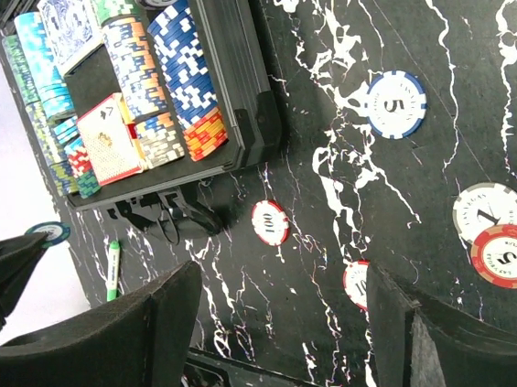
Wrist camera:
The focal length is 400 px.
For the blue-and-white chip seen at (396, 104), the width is 3.7 centimeters.
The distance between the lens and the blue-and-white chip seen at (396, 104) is 23.8 centimeters.
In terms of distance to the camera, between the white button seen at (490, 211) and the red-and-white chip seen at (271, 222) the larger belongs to the red-and-white chip.
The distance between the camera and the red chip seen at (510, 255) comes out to 22.2 centimeters.
